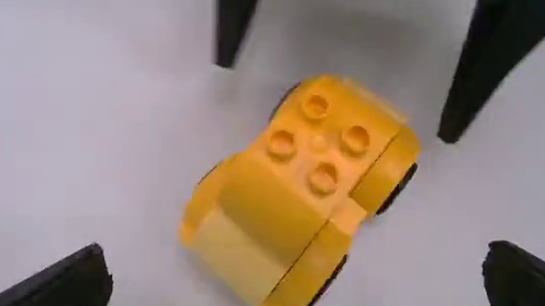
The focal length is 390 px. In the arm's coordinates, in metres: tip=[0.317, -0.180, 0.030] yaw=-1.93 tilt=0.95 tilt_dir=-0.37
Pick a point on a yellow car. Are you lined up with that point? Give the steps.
Yellow car: pixel (297, 190)
Where the gripper would land, going straight down: (296, 279)
Gap right in the picture ≈ 0.001 m
Gap up in the picture ≈ 0.024 m
Picture right, in the arm's axes = (cos(yaw), sin(yaw)) = (cos(-1.93), sin(-1.93)) = (-0.352, -0.936)
Picture up, in the arm's axes = (-sin(yaw), cos(yaw)) = (0.936, -0.352)
Move = gap right · picture right + gap up · picture up = 0.001 · (-0.352, -0.936) + 0.024 · (0.936, -0.352) = (0.022, -0.009) m
New position = tip + move = (0.317, -0.180) + (0.022, -0.009) = (0.339, -0.189) m
Distance to move = √(0.022² + (-0.009)²) = 0.024 m
Lined up (within 0.02 m)? 0.024 ≥ 0.02, so no
